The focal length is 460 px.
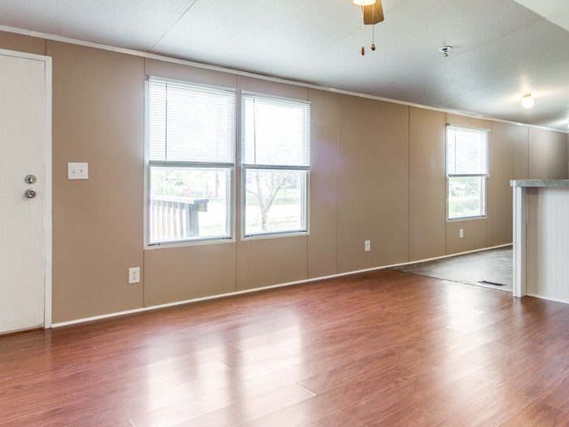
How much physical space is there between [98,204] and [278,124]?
1.81 metres

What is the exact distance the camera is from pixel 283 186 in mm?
4953

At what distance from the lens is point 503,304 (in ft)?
12.3

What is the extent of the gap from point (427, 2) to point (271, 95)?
206cm

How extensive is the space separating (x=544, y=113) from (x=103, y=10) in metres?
6.15

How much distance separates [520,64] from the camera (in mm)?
4265

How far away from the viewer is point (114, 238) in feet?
13.7

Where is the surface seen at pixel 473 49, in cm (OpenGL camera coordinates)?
(176, 152, -386)

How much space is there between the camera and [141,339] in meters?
3.56

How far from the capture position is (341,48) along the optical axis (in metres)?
3.89

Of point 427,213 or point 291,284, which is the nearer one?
point 291,284

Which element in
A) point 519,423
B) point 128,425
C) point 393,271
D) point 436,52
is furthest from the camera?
point 393,271

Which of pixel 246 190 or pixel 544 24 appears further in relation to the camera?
pixel 246 190

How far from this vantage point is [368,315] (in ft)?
12.3

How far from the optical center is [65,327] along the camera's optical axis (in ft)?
13.0

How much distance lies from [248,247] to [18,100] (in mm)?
2164

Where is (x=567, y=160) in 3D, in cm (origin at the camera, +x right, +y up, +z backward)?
(566, 106, -804)

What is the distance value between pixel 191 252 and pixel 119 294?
0.64m

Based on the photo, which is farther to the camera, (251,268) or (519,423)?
(251,268)

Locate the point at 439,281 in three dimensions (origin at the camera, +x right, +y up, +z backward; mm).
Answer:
(1765, -735, -4880)

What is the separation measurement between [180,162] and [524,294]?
3359 millimetres

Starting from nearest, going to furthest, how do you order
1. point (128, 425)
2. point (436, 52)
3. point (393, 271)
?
point (128, 425)
point (436, 52)
point (393, 271)

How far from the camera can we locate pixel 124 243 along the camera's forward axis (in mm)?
4202
